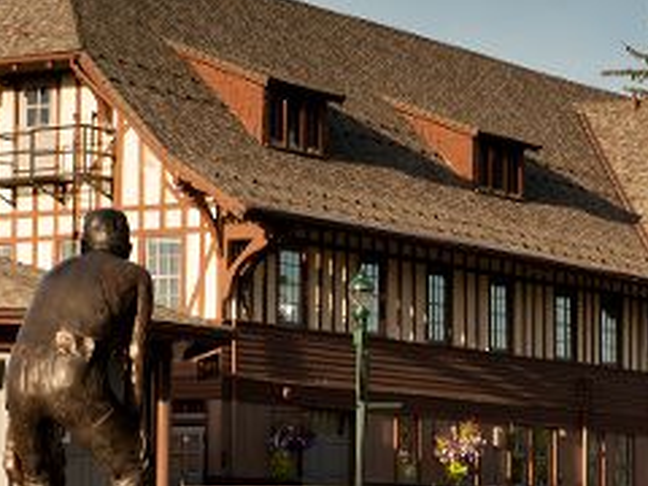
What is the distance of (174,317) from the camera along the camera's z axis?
44209mm

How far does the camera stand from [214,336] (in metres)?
43.4

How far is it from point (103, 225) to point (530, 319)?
36.9m

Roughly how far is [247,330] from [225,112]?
493 cm

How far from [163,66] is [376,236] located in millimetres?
4976

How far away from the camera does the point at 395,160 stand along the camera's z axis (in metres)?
53.0

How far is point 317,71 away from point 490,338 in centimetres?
641

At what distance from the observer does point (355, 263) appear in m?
49.7

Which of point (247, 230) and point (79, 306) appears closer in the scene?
point (79, 306)

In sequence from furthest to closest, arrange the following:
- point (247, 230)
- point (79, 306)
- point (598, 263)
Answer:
point (598, 263), point (247, 230), point (79, 306)

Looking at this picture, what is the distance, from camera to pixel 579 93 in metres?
67.3

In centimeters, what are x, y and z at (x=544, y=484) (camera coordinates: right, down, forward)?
(445, 490, 5507)

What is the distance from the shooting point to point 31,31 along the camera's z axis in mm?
48638

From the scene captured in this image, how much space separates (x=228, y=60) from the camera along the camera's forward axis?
5055 cm

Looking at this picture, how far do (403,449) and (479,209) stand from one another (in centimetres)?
551

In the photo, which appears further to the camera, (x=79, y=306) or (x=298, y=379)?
(x=298, y=379)

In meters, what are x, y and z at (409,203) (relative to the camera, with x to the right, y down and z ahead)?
(1.59, -0.73, 51.07)

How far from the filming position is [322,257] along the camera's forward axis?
48.9m

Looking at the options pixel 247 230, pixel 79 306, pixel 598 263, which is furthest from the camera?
pixel 598 263

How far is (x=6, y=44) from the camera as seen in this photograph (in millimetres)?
48499

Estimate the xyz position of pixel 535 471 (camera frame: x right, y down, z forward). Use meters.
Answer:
(4.28, 4.61, 54.90)

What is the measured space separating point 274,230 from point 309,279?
2.35 m
